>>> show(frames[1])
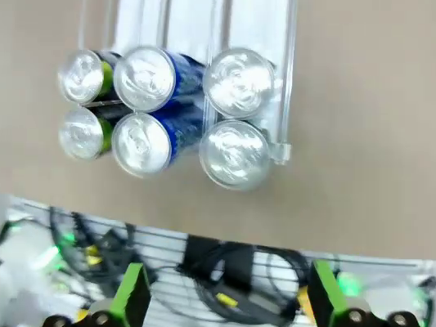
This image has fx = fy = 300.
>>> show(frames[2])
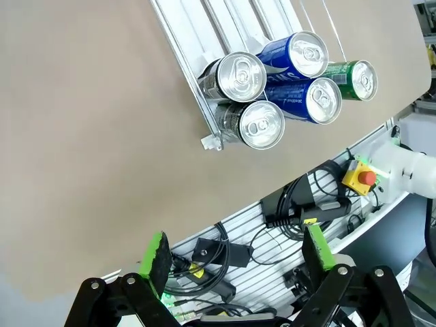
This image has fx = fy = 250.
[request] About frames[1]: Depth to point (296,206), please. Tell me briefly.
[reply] 37 cm from the camera.
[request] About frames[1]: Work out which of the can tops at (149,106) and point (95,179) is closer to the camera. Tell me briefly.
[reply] The nearer one is the can tops at (149,106).
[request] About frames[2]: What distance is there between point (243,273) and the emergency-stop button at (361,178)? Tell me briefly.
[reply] Just about 41 cm.
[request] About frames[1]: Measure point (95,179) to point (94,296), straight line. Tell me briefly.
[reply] Just about 40 cm.
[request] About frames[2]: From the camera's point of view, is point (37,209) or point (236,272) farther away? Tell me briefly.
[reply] Point (236,272) is the farther one.
